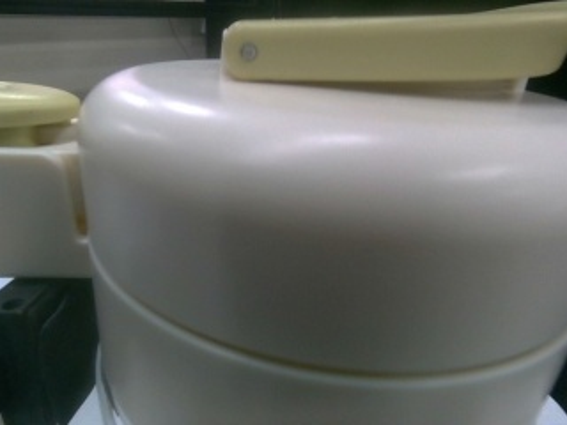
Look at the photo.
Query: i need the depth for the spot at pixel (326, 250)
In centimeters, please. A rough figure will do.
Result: approximately 4cm
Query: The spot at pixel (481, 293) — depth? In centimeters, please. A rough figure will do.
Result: approximately 5cm
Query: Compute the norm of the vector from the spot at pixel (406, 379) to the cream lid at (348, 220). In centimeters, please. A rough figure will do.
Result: approximately 2cm
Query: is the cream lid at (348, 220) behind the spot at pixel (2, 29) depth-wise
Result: no
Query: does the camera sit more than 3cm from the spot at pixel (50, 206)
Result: yes
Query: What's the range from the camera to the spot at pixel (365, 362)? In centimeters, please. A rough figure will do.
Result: approximately 5cm
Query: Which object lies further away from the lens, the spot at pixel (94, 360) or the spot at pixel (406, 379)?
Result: the spot at pixel (94, 360)
